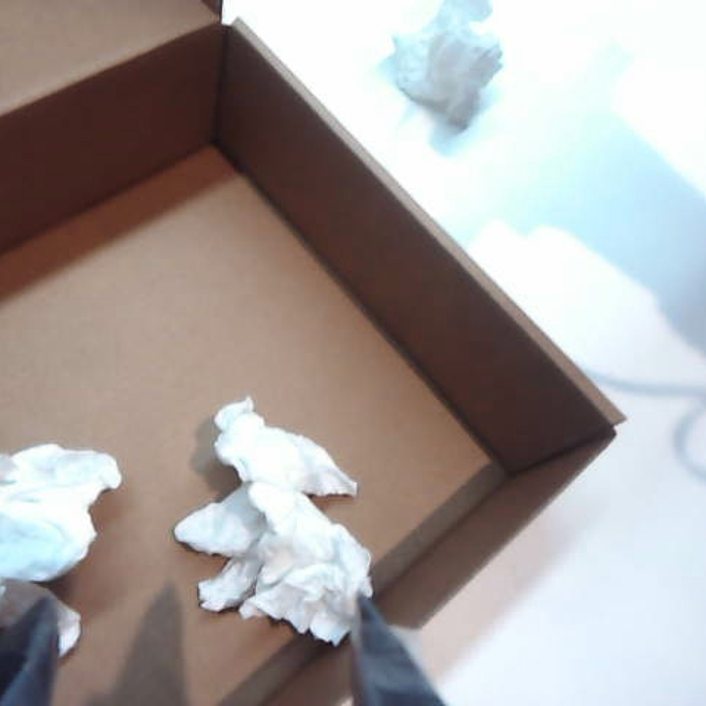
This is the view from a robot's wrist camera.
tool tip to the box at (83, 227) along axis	7.3 in
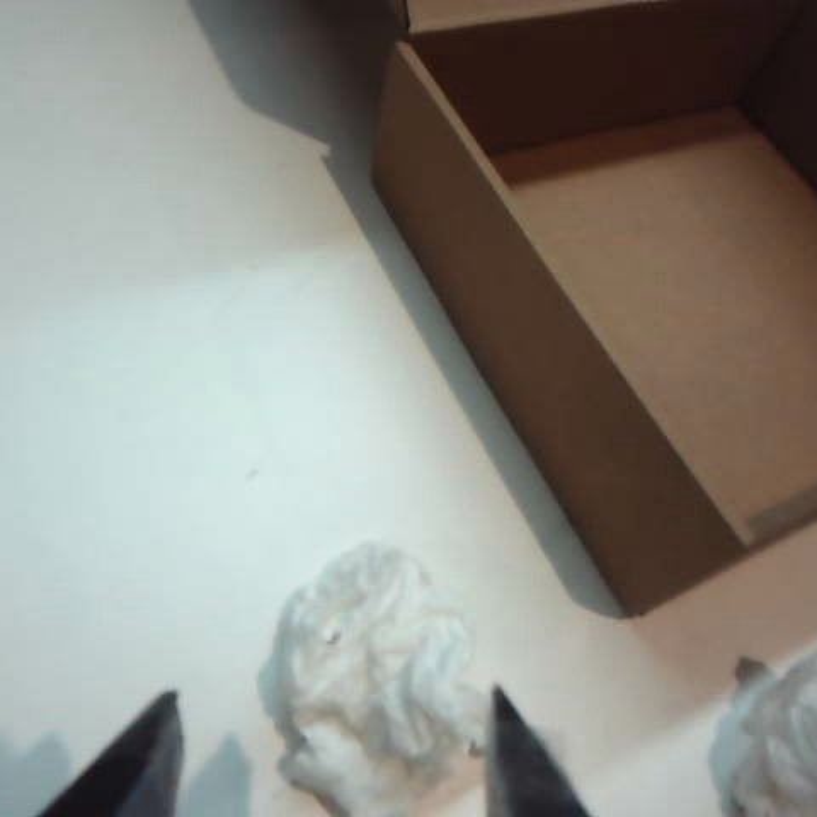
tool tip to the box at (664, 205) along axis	10.3 in
